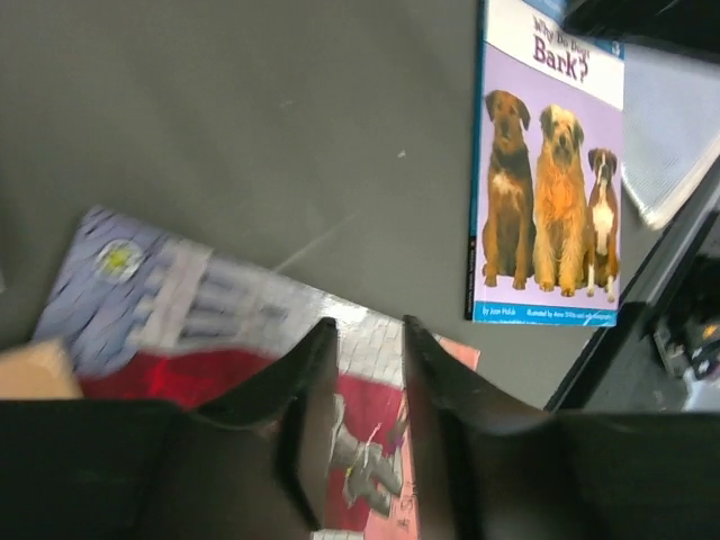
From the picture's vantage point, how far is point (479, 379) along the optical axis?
93mm

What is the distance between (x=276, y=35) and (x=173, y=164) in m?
0.07

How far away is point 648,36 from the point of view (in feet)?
0.50

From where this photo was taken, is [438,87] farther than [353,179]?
Yes

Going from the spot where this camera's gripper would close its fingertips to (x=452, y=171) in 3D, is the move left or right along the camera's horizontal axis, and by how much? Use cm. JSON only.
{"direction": "right", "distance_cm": 4.8}

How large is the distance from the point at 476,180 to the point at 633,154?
186 millimetres

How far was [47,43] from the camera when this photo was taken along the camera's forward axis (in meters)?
0.14

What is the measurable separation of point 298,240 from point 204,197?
0.143ft

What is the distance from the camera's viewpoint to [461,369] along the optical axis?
0.321ft

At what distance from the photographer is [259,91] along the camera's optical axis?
7.30 inches

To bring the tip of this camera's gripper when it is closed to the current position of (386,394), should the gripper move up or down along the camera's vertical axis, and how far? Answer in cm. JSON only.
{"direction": "down", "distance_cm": 4.1}

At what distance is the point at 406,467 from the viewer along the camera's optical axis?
8.69 inches

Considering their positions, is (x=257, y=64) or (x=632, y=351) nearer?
(x=257, y=64)

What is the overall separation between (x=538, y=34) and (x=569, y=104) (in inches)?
2.03

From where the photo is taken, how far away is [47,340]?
0.14m

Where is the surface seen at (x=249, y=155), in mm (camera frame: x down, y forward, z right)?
(-48, 183, -49)

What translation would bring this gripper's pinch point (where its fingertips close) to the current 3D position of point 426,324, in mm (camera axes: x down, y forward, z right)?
(10, 87, 32)

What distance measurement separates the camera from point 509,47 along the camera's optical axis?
27.1 cm

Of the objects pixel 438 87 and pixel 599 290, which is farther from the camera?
pixel 599 290

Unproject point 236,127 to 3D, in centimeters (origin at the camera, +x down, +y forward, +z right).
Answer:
(-5.9, 18.0, -5.3)

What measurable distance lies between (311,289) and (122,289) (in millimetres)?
73

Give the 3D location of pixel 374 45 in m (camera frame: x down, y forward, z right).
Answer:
(-0.113, 0.219, 0.004)

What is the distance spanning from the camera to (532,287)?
10.95 inches

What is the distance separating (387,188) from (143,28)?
122mm

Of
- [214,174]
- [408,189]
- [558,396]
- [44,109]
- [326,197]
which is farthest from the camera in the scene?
[558,396]

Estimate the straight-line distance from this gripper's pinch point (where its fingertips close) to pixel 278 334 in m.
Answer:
0.05

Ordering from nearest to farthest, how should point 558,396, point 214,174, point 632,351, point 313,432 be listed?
point 313,432 < point 214,174 < point 558,396 < point 632,351
